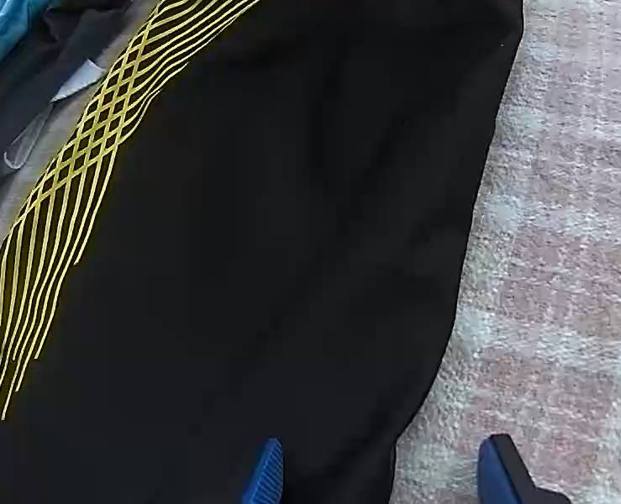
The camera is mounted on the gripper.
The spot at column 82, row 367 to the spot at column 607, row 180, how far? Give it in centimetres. approximately 18.6 centimetres
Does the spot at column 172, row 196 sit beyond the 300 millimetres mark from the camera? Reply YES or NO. NO
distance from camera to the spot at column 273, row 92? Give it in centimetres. approximately 20.3 centimetres
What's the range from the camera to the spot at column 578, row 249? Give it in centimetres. approximately 13.4 centimetres
